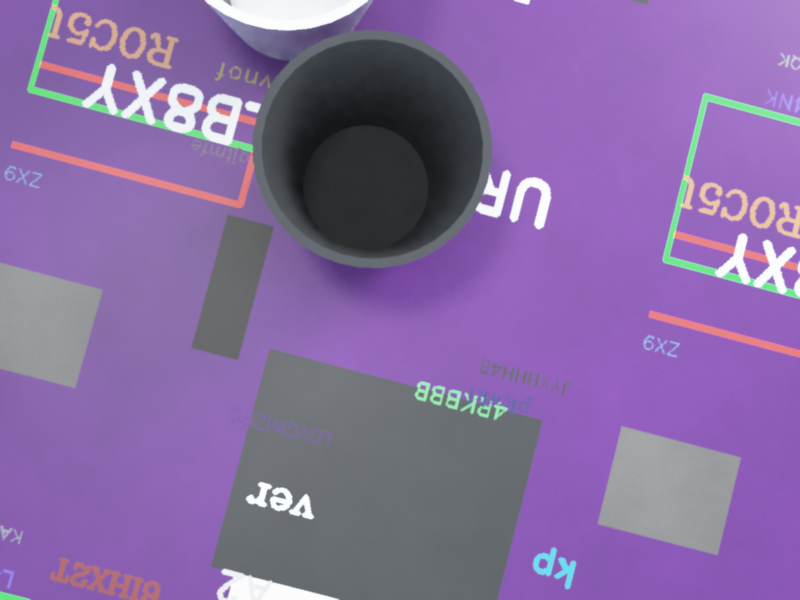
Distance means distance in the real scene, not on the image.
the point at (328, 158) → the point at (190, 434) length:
11.6 cm.
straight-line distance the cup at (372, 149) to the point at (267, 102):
9.0 cm.
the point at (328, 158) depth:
50.4 cm.
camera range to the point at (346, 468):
50.1 cm.
